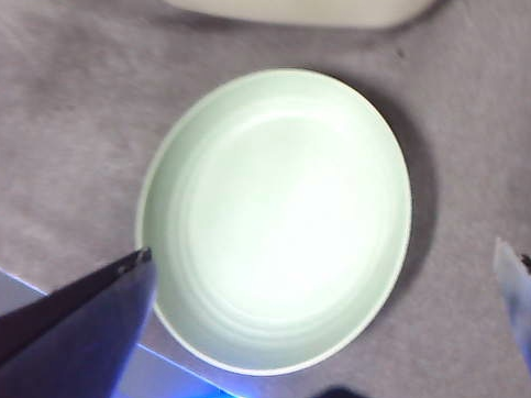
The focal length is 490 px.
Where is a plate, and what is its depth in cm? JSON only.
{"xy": [274, 211], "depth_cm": 34.6}
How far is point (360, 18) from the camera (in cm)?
32.7
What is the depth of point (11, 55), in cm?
49.5
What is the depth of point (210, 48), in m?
0.407
